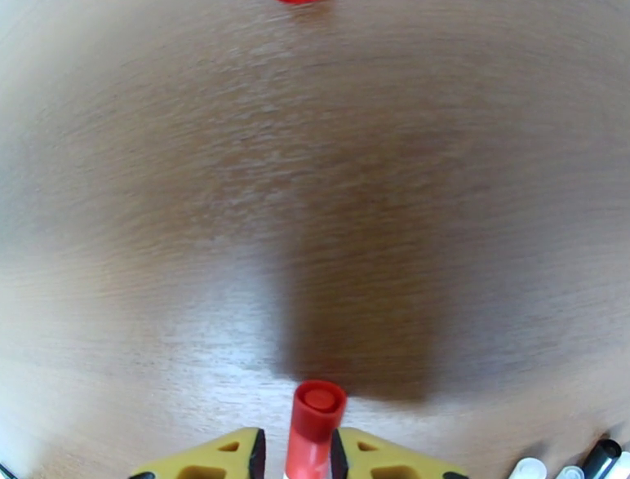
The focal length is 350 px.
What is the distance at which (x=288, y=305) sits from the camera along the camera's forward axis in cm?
10.0

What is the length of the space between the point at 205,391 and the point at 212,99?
0.325 feet

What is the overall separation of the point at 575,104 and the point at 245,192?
0.10m

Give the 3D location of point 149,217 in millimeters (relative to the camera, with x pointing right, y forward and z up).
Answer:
(-53, 102, 8)

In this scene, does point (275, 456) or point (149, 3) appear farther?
point (275, 456)

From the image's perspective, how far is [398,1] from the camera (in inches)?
3.02

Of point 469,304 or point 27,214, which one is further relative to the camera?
point 27,214

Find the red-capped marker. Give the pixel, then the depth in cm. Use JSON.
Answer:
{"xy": [313, 422], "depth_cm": 8.8}

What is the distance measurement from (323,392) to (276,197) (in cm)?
5.8

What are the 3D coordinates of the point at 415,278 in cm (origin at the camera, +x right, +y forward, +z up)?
(2.8, 9.2, -1.1)

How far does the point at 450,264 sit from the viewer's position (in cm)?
9.0

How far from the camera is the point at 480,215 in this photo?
0.280ft

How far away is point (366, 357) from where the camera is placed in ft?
0.32

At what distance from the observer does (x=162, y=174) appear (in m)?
0.10

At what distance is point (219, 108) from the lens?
3.61 inches

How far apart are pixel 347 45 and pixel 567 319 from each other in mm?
107

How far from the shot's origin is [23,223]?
11.7 centimetres
